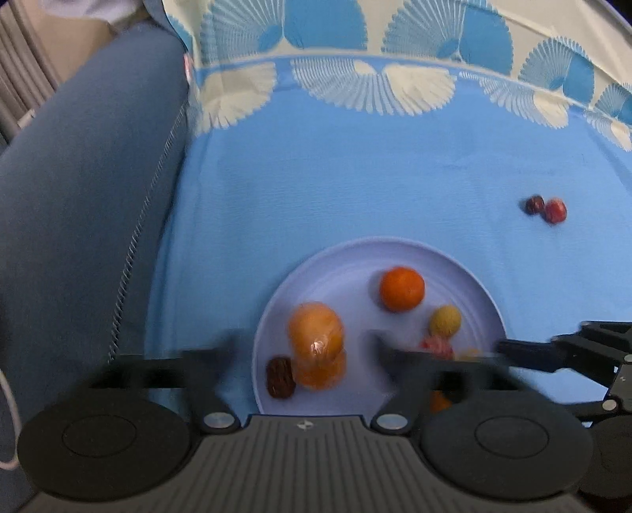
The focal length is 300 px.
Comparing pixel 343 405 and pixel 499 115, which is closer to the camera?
pixel 343 405

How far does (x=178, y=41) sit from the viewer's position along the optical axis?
324 millimetres

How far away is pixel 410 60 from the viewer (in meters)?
0.390

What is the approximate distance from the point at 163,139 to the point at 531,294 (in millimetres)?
441

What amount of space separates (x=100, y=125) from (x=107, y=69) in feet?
0.409

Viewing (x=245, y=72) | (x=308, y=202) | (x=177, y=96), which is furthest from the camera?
(x=245, y=72)

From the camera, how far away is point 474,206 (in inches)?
11.05

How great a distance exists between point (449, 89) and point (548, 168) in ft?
0.661

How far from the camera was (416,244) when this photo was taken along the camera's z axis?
23.5cm

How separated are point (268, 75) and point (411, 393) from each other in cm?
47.8

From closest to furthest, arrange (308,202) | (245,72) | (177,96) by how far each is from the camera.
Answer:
(308,202) < (177,96) < (245,72)

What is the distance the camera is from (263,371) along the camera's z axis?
0.657ft

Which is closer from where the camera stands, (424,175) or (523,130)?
(424,175)

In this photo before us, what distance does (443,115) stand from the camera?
13.83 inches

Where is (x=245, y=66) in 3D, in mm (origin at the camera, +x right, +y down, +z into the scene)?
(-99, -315, 383)

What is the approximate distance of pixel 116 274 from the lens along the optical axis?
21.1 centimetres

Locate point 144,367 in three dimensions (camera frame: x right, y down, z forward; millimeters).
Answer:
(-52, 33, 79)

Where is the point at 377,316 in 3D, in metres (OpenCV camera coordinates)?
(0.056, 0.042, 0.229)

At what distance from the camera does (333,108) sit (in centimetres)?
36.9

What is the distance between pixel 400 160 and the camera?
31.6 centimetres

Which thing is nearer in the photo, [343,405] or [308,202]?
[343,405]

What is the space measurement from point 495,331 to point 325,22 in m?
0.470

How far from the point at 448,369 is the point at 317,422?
48mm
